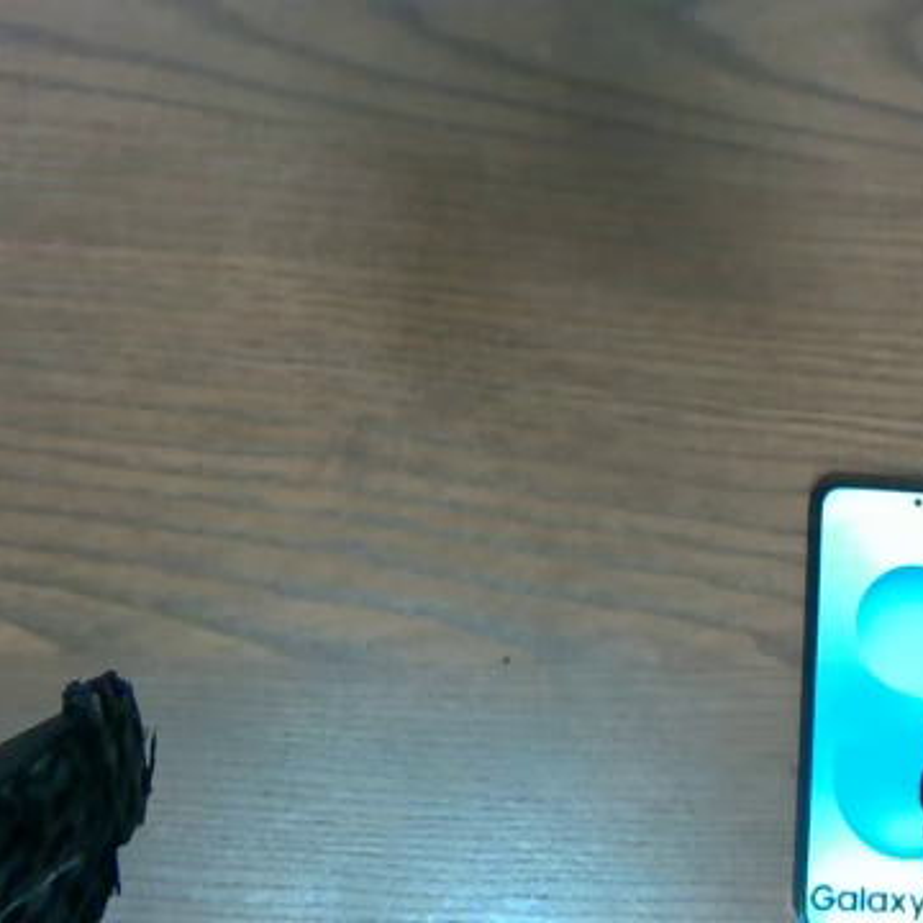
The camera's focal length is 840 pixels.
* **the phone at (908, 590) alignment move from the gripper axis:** right by 134 mm, then down by 100 mm
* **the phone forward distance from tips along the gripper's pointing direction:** 177 mm
